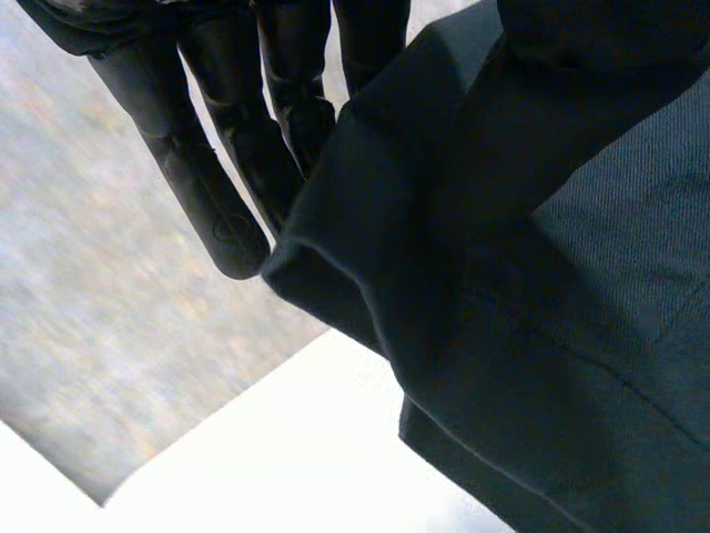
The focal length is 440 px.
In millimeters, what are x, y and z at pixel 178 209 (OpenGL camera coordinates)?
(-229, 78, -558)

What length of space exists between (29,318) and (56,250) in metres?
0.090

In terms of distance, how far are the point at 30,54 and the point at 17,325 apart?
1.029ft

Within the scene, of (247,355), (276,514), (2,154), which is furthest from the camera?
(247,355)

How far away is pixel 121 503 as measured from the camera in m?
0.552

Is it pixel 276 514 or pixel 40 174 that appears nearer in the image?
pixel 276 514

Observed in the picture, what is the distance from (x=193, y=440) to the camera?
590 millimetres

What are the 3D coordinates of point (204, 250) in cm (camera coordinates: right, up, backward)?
(-20.1, 2.6, -57.9)

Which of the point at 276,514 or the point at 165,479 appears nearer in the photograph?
the point at 276,514

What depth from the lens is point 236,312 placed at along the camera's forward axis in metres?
0.609

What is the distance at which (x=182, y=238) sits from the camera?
56.6 centimetres

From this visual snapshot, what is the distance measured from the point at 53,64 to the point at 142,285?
27.1 cm

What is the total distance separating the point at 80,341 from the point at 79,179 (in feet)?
0.667

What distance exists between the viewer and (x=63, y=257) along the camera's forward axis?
1.726 feet

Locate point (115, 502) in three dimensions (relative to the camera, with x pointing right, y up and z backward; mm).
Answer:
(-313, -302, -561)

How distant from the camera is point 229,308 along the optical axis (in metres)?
0.603

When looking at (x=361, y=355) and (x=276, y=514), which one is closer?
(x=276, y=514)

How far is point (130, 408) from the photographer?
0.585 metres

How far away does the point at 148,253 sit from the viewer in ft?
1.827

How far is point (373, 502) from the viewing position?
1.154 feet

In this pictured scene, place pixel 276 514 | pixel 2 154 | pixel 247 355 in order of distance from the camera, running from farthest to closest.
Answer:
pixel 247 355 → pixel 2 154 → pixel 276 514

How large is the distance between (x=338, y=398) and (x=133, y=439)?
0.313 m

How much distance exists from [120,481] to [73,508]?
0.065m
